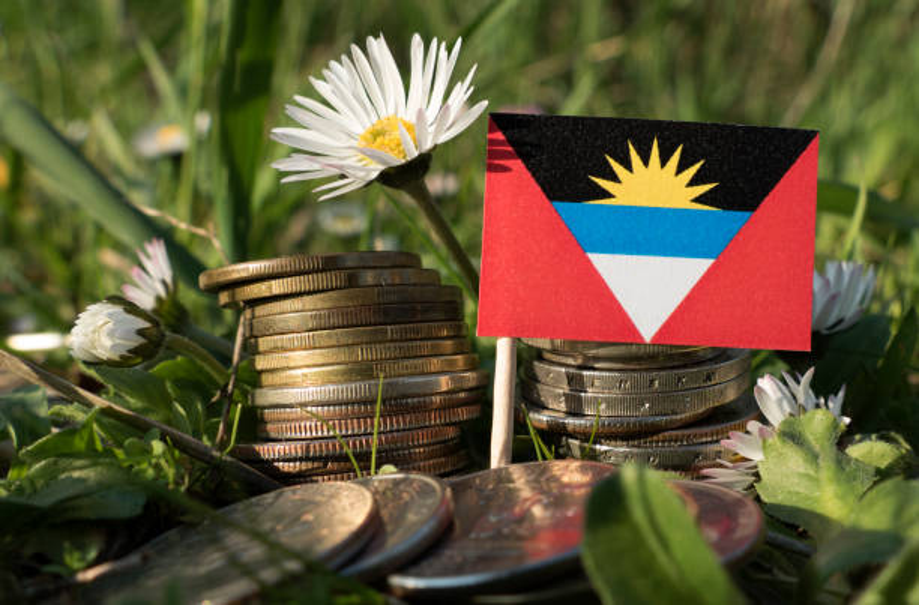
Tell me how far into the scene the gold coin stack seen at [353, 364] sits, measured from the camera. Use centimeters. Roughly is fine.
13 centimeters
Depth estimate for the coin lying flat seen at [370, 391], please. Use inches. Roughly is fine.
5 inches
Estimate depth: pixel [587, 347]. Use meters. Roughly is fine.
0.13 meters
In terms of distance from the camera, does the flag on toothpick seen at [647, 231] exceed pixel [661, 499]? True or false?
true
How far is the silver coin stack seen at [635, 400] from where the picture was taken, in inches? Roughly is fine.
5 inches
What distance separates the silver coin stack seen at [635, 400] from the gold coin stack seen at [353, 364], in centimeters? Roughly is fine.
3 centimeters
